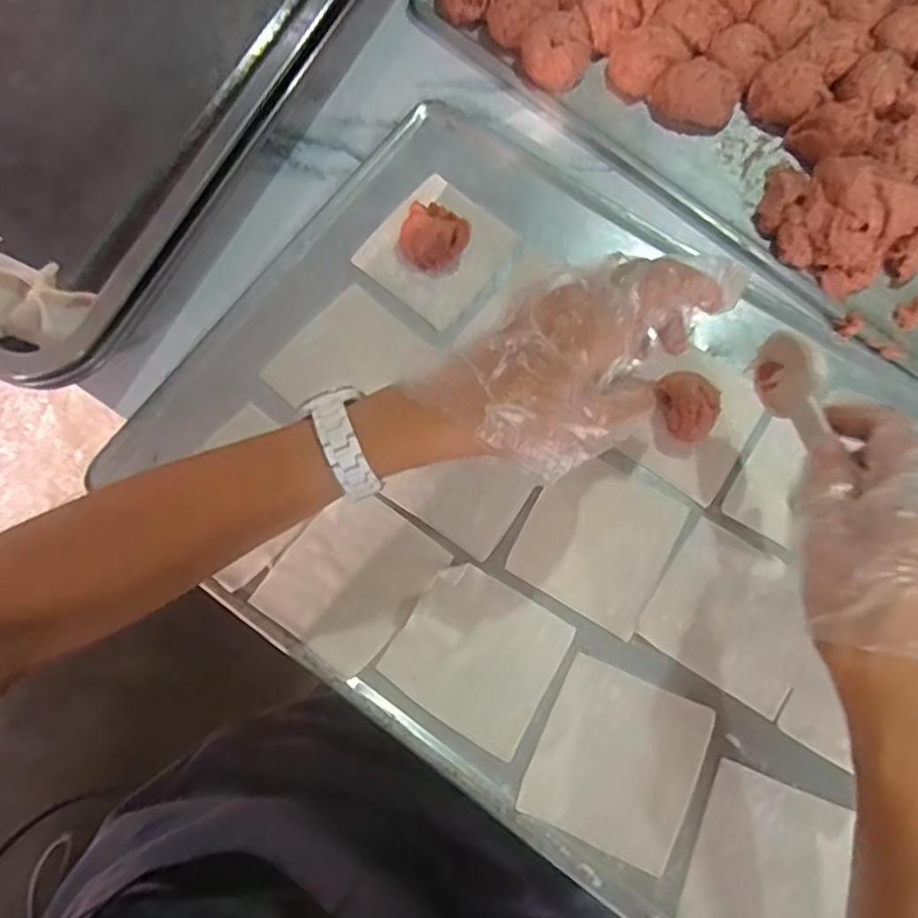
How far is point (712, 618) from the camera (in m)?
0.366
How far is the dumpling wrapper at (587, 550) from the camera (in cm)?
37.7
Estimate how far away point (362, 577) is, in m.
0.368
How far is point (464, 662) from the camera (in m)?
0.358
